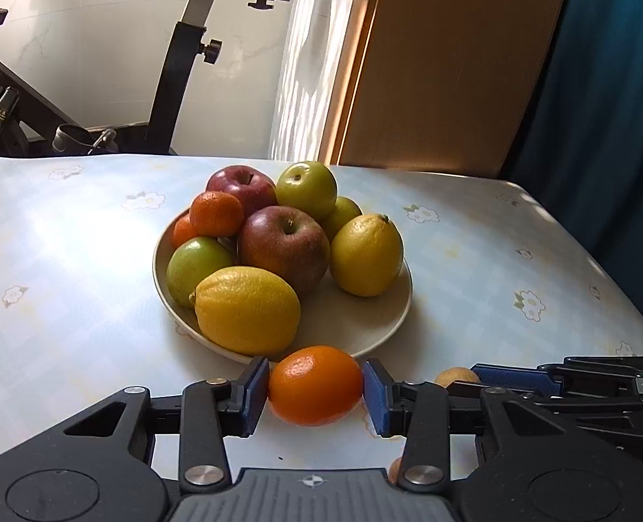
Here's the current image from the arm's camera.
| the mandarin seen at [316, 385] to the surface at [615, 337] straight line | 392mm. |
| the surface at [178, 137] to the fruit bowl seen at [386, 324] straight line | 979mm. |
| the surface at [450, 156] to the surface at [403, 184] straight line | 148mm. |
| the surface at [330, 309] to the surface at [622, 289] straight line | 503mm. |
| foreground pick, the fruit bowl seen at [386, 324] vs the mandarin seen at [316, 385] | The mandarin. |
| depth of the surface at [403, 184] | 482mm. |
